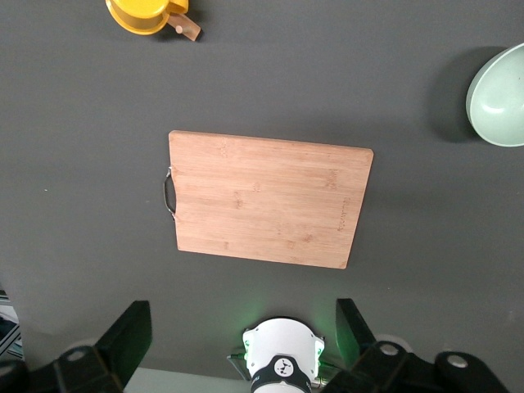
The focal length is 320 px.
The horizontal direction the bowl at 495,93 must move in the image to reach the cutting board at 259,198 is left.
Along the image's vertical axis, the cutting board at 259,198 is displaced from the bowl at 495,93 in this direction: down.
